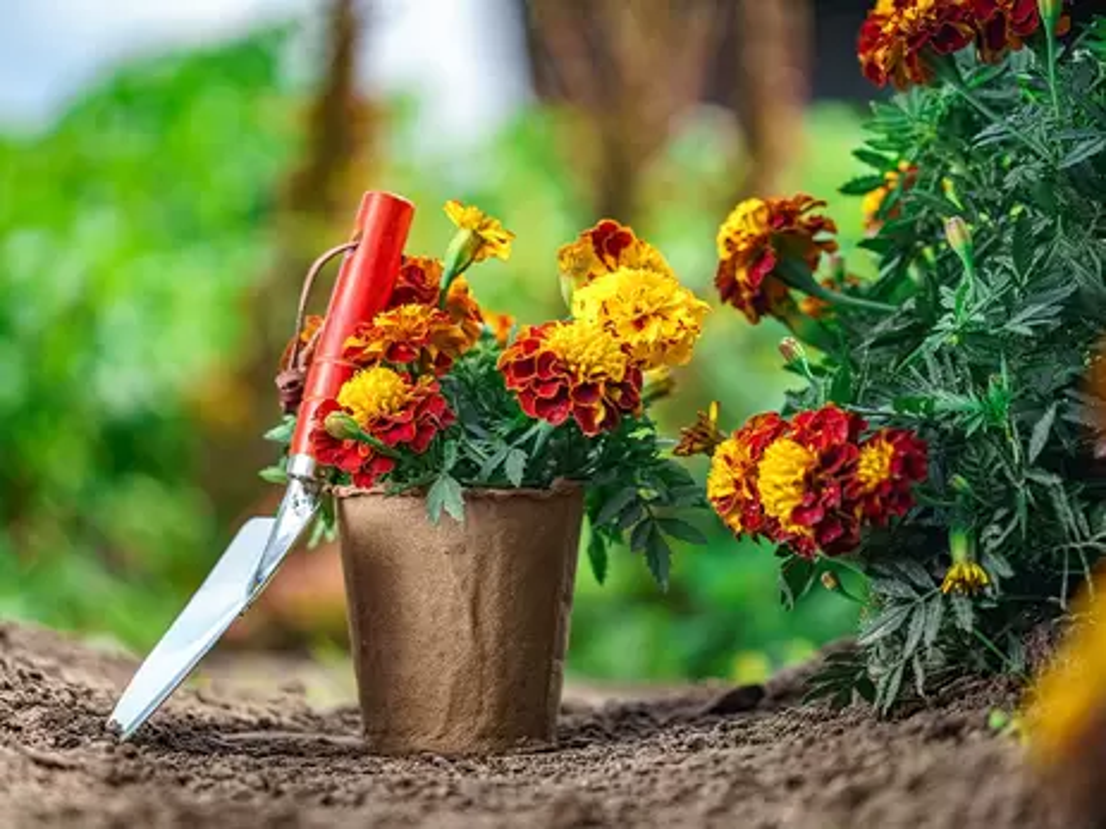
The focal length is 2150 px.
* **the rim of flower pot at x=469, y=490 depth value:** 29.5 inches.
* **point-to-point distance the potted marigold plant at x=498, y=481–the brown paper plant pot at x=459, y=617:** 2.0 inches.
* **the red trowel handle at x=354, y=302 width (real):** 0.8 inches.
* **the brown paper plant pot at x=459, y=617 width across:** 3.7 inches.
